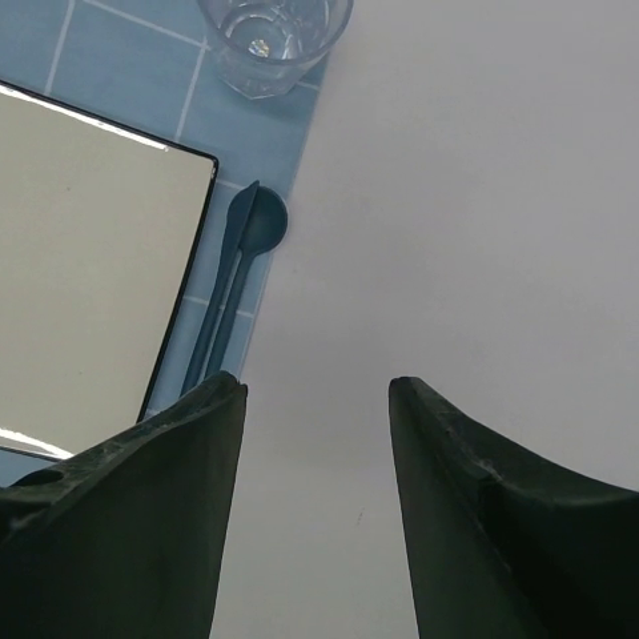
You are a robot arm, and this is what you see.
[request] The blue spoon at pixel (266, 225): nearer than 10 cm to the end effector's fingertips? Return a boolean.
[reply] False
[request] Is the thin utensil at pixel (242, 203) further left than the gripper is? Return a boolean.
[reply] True
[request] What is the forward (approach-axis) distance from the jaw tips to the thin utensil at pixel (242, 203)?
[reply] Around 19.7 cm.
